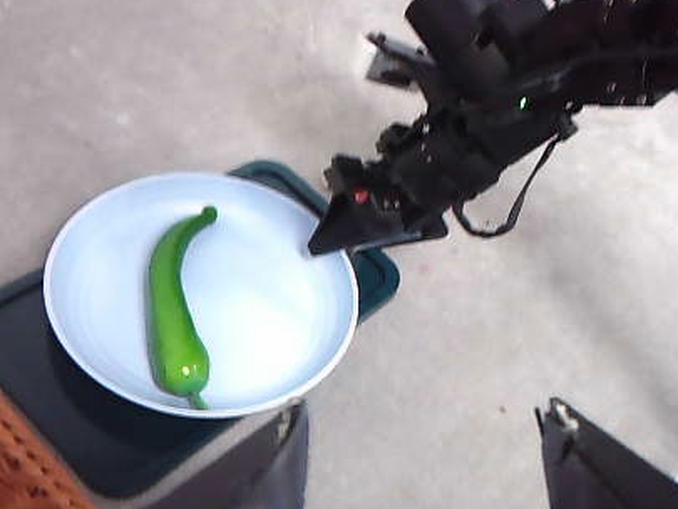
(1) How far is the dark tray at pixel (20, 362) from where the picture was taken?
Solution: Looks like 49.2 centimeters.
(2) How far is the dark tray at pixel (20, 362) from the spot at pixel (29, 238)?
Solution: 10.4 centimeters or so.
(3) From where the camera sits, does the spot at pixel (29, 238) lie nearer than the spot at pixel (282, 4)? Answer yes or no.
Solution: yes
